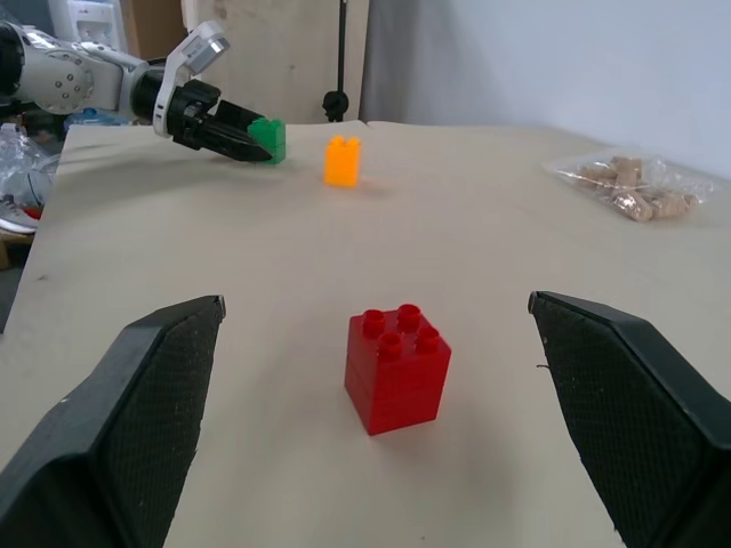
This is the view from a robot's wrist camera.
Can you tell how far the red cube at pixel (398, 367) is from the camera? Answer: 16.7 cm
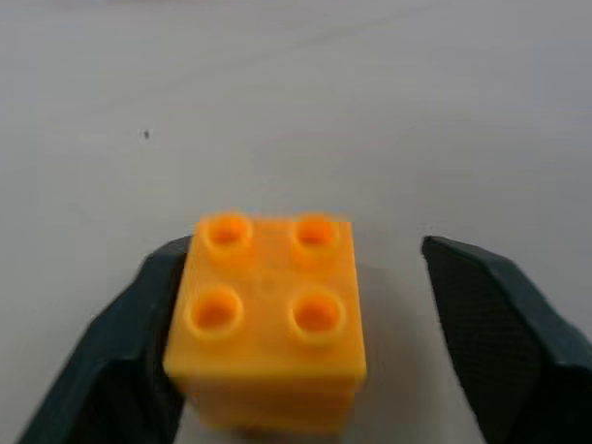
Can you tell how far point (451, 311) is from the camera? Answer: 8.2 cm
